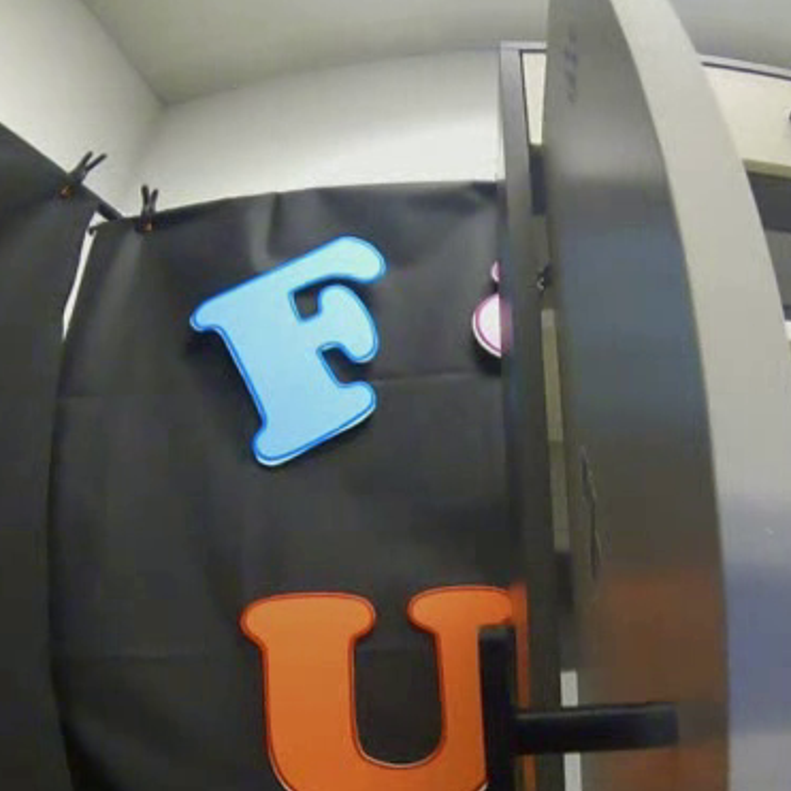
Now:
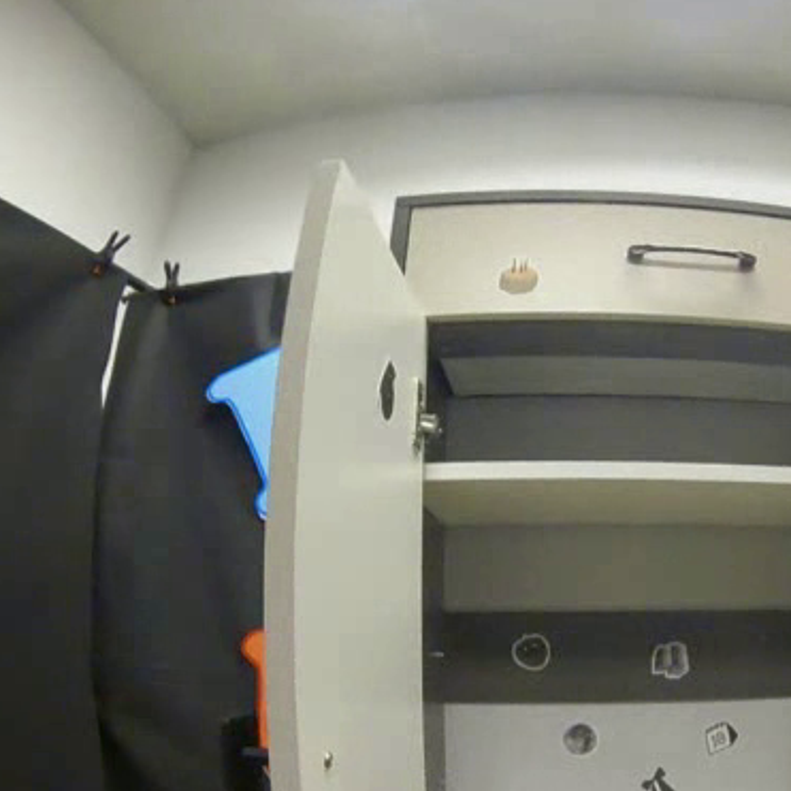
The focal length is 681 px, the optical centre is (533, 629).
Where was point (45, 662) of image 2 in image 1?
out of view
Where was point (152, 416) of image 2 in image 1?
[122, 350]
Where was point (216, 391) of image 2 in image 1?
[202, 318]
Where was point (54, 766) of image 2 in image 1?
[11, 787]
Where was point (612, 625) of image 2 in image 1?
hidden
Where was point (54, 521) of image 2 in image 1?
[3, 472]
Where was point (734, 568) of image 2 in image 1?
out of view
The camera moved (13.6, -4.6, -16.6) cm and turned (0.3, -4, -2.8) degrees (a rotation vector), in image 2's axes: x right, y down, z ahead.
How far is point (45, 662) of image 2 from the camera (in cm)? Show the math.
Match in image 1: out of view, so can't triangulate
Depth by eye: about 74.0 cm
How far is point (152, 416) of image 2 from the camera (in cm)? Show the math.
Match in image 1: (122, 350)
Lens distortion: too large to triangulate
Depth by eye: about 85.3 cm
